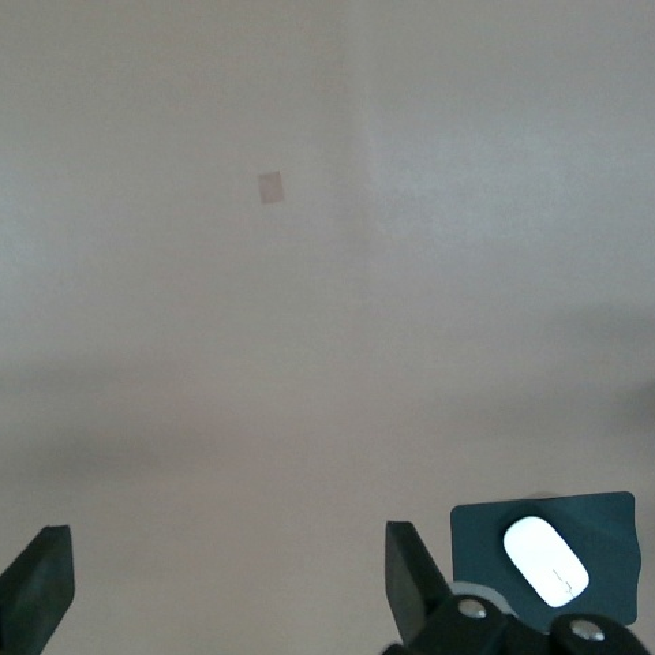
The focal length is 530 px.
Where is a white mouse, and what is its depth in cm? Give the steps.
Position in the image: (535, 546)
Endpoints: (515, 523), (575, 598)
Span in pixels = sqrt((575 - 515)^2 + (598 - 523)^2) = 96 px
Actual span: about 10.8 cm
Distance = focal length * actual span / span in pixels = 530 * 10.8 / 96 = 59.6 cm
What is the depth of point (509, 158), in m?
0.535
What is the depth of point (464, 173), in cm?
53.6
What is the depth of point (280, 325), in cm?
55.3
